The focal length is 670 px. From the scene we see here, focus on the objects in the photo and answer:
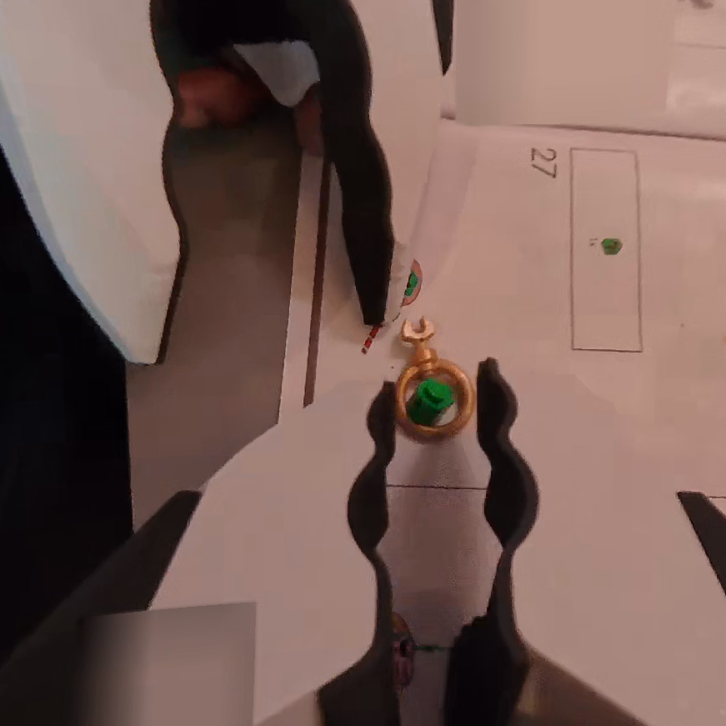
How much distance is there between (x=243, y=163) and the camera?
18.5 centimetres

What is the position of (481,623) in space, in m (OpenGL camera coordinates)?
(0.026, -0.056, -0.136)

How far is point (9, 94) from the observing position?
0.108 metres

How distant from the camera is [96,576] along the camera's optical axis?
0.272ft

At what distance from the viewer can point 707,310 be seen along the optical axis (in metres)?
0.162

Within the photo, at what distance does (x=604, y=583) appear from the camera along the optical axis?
74 millimetres

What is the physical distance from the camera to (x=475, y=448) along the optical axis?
6.01 inches

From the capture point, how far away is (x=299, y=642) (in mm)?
71

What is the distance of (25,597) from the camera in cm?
26.3

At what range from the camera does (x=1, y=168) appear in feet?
1.049

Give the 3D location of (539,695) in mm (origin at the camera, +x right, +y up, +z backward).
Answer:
(18, -34, -64)

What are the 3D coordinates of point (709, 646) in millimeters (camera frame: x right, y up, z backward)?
(38, -31, -65)
